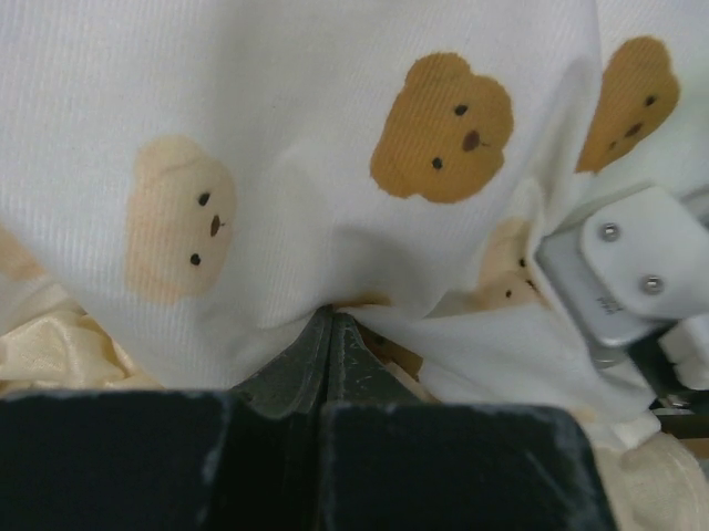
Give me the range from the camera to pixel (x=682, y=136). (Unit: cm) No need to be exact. About 13 centimetres.
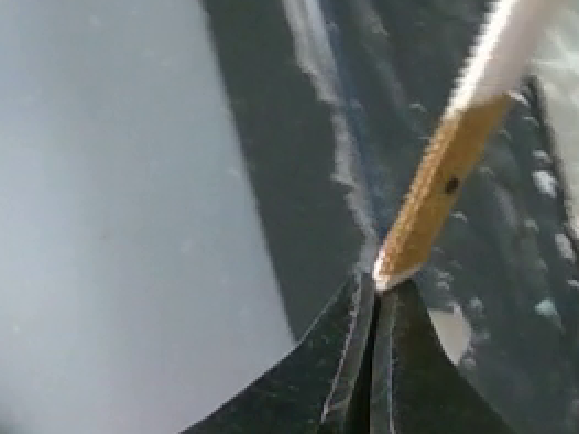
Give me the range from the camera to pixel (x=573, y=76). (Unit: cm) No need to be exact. About 19 centimetres.
